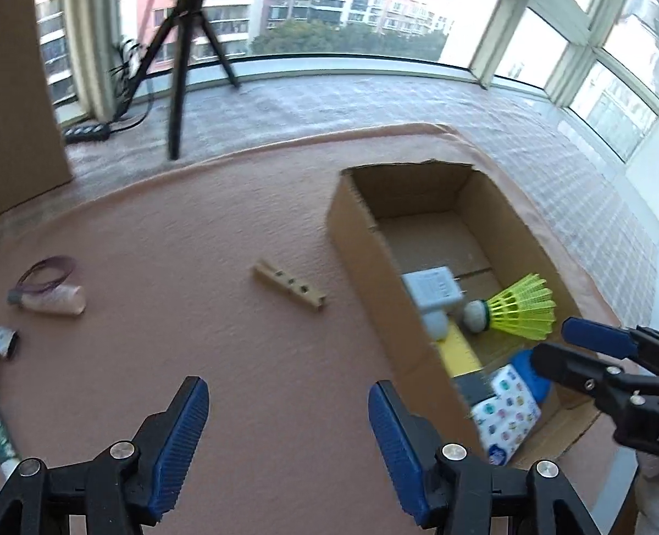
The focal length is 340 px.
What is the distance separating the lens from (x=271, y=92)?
16.67 inches

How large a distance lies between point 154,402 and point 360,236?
6.92 inches

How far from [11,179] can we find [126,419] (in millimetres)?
253

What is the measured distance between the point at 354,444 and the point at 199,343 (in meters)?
0.12

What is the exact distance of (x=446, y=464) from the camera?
0.223 feet

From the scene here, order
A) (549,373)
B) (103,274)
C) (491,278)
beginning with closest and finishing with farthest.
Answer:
(549,373) → (103,274) → (491,278)

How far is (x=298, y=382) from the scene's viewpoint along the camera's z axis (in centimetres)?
20.6

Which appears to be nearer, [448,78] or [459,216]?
[459,216]

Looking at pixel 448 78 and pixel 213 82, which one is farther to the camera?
pixel 448 78

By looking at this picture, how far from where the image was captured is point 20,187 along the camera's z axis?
0.21 meters

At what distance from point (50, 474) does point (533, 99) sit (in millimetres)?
1371

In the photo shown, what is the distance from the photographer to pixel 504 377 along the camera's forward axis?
0.21 m

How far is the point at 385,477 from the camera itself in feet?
0.60

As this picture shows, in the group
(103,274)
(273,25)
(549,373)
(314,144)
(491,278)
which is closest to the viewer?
(549,373)

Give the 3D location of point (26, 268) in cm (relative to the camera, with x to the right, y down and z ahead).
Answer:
(-24.3, -0.5, 19.3)

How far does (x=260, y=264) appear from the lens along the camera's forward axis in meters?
0.25

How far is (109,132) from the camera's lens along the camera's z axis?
30.4 centimetres

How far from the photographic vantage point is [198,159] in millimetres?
309

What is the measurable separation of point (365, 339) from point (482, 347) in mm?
105

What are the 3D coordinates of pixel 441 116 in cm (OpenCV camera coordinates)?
(19.6, -25.9, 52.0)

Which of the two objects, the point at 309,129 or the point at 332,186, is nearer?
the point at 332,186

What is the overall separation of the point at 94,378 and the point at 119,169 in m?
0.21

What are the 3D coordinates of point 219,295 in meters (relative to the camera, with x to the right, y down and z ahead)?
(-0.077, 0.019, 0.228)
